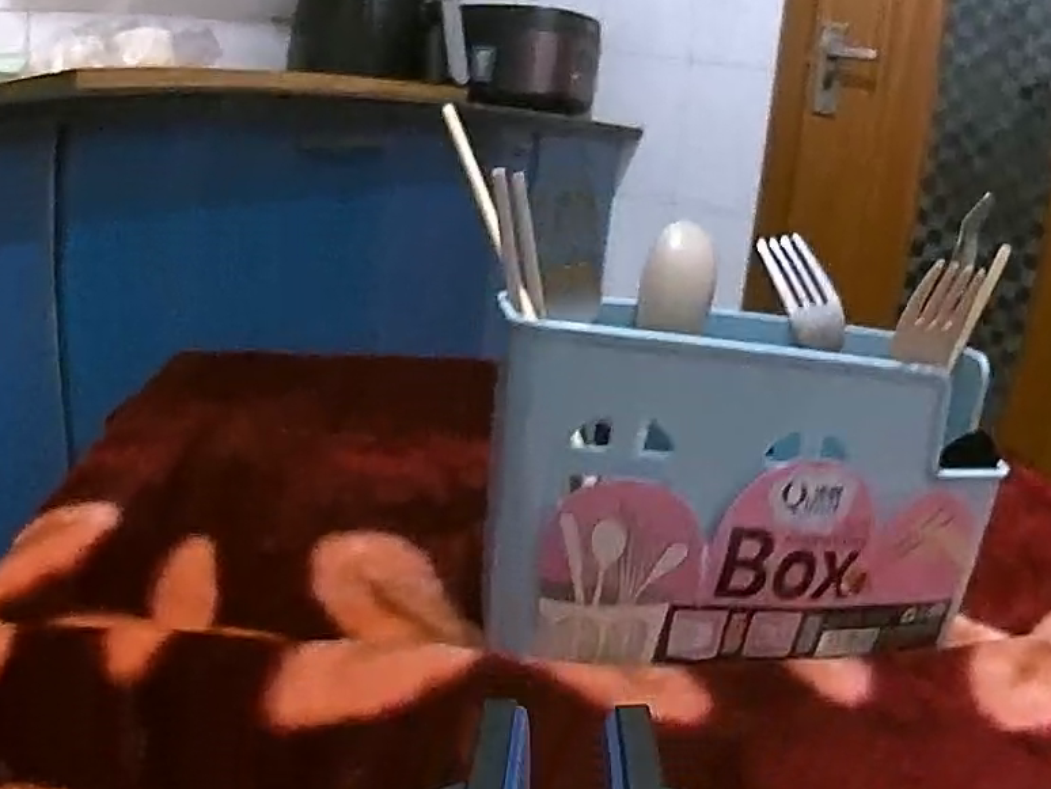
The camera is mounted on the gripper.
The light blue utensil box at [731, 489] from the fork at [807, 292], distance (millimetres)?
about 102 mm
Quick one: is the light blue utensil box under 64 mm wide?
no
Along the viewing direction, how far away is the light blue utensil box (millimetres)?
about 259 mm
